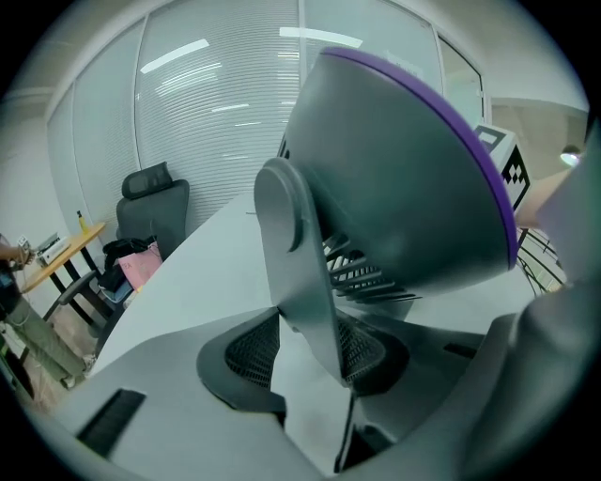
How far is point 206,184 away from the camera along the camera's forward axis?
0.728 metres

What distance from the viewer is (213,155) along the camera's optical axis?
2.148ft

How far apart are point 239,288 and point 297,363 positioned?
0.437ft

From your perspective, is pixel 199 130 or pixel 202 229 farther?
pixel 199 130

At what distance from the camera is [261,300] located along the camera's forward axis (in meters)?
0.187

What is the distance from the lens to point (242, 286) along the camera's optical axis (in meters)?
0.208

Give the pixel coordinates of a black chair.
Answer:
[151,203]

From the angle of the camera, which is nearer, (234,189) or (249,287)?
(249,287)

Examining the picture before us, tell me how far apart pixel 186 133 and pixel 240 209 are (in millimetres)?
637

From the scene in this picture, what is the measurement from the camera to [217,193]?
0.768 metres

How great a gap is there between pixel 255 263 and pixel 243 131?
2.497 feet

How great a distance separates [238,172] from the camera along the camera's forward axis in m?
0.726

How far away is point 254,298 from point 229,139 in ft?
2.748

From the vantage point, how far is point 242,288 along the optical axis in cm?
20.3

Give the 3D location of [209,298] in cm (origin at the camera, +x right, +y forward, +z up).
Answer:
(-13.8, 18.4, -8.6)

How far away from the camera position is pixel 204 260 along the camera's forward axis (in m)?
0.259

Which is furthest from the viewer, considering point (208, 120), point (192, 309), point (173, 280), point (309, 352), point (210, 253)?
point (208, 120)

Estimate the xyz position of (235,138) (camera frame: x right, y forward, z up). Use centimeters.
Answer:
(-35.9, 63.1, 55.7)
